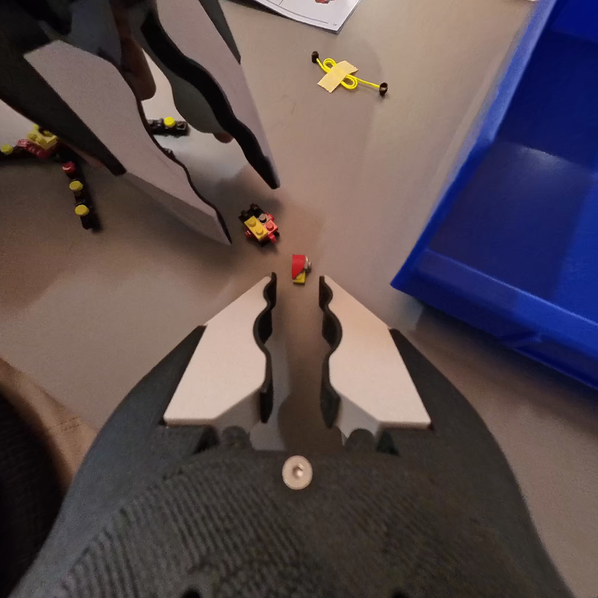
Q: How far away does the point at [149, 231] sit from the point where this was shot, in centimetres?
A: 18.2 centimetres
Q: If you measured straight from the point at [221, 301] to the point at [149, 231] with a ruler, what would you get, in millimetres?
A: 78 millimetres
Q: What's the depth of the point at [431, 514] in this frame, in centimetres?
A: 4.5 centimetres
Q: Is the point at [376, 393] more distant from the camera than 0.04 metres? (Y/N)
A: Y
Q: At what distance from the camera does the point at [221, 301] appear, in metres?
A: 0.167 metres
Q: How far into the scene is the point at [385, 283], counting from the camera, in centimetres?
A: 16.6 centimetres
